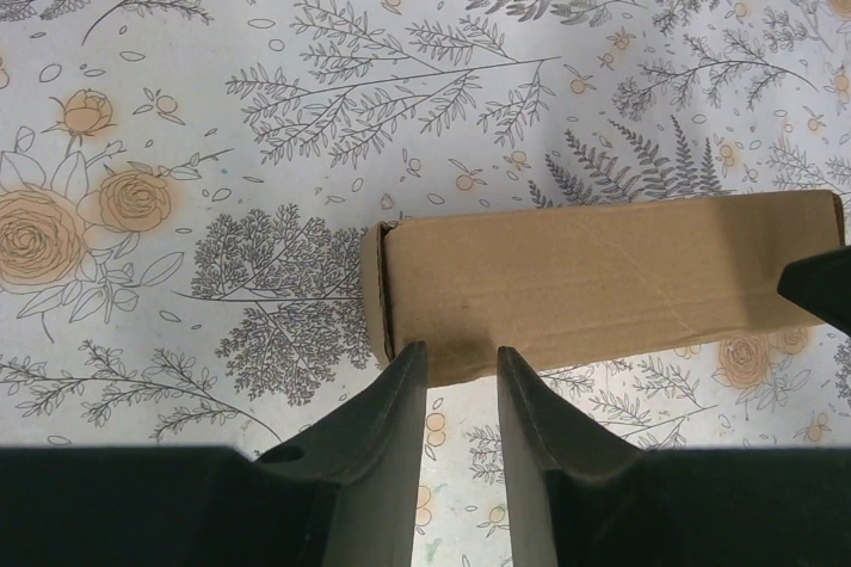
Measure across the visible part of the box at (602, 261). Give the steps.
Real size ≈ 5.1 cm
Endpoints: (599, 207), (610, 358)
Apparent size = sqrt((610 - 599)^2 + (358 - 207)^2) = 151 px
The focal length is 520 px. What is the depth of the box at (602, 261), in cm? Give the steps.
Distance = focal length * real size / apparent size = 520 * 5.1 / 151 = 17.6 cm
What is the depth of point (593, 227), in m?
0.172
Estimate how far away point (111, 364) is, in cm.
21.0
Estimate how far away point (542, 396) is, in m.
0.104
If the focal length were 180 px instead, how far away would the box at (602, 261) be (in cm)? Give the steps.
Distance = focal length * real size / apparent size = 180 * 5.1 / 151 = 6.1 cm
